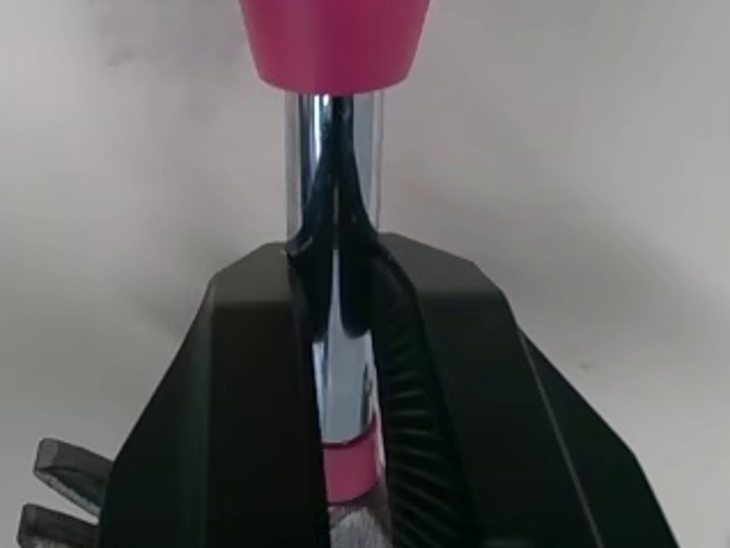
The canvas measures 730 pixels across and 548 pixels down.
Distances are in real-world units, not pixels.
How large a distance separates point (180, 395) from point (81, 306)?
0.197 feet

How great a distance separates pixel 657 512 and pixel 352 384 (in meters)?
0.041

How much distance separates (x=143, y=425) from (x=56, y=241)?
0.198 feet

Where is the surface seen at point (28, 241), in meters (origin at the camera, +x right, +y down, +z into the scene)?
(-0.047, -0.004, 0.121)

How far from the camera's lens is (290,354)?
73 millimetres

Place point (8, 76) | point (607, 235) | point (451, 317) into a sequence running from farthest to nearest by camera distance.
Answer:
1. point (607, 235)
2. point (8, 76)
3. point (451, 317)

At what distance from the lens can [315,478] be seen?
6.4 cm

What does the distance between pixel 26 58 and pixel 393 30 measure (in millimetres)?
55

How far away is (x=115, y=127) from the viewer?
11.8 centimetres

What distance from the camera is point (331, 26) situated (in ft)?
0.270

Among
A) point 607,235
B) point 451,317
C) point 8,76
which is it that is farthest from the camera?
point 607,235

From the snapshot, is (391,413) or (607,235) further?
(607,235)

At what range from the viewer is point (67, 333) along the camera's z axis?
4.98 inches

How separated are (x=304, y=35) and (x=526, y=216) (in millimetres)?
57

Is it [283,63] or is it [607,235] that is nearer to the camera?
[283,63]

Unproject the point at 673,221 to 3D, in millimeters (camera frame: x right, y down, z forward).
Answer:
(45, -8, 138)

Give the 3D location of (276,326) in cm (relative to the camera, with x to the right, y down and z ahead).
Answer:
(-0.7, 0.4, 7.6)

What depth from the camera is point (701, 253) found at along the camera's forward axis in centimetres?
14.1

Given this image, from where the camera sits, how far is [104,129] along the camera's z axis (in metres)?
0.117

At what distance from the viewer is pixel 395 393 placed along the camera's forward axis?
3.23 inches

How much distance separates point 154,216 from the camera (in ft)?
0.404
